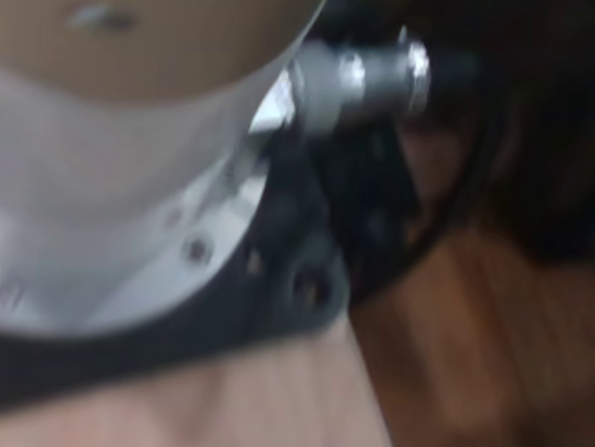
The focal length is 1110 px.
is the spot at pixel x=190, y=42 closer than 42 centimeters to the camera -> Yes.
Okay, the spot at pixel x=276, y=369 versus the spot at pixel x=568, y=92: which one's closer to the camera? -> The spot at pixel x=276, y=369 is closest.
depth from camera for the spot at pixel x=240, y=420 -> I'd estimate 31.4 centimeters.
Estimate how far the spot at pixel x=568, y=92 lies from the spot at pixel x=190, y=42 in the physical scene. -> Somewhere around 112.9 centimeters.
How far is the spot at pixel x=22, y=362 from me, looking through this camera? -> Roughly 29.4 centimeters.
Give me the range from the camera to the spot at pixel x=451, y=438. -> Around 113.7 centimeters.
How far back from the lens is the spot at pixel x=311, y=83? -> Looks like 30.3 centimeters.
